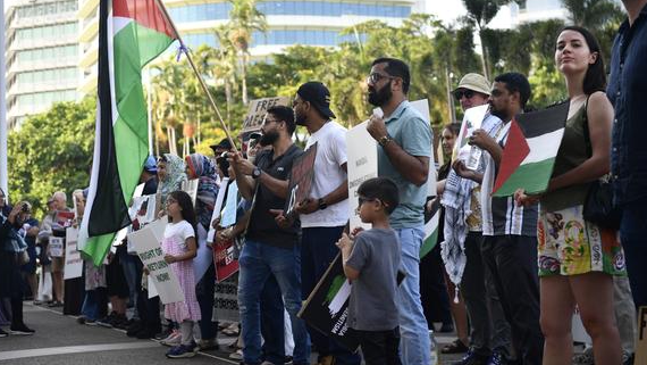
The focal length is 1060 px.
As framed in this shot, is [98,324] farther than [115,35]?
Yes

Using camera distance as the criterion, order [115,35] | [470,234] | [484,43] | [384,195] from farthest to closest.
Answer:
[484,43], [115,35], [470,234], [384,195]

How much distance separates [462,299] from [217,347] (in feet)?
8.87

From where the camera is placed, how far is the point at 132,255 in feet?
39.9

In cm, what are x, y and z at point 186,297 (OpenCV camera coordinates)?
(-128, 108, 996)

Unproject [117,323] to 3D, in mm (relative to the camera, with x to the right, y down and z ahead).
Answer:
(-2635, 1800, 13562)

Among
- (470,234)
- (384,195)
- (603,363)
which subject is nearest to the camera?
(603,363)

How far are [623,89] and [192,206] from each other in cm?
659

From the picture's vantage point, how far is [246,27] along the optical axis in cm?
7359

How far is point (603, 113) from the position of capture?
5.16 meters

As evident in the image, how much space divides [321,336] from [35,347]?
4735 millimetres

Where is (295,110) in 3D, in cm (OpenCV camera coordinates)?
(-20, -52, 767)

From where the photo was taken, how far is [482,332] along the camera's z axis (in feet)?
26.5

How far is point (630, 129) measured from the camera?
13.9 ft

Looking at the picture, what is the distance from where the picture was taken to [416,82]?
61.7 meters

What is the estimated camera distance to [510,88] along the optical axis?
707 centimetres

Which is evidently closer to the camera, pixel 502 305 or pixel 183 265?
pixel 502 305

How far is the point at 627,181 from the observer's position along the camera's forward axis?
423 centimetres

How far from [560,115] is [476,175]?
2.30 metres

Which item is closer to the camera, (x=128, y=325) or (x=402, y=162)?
(x=402, y=162)

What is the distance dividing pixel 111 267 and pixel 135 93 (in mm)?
3958

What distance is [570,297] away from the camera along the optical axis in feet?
17.1

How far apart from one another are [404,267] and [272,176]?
2019mm
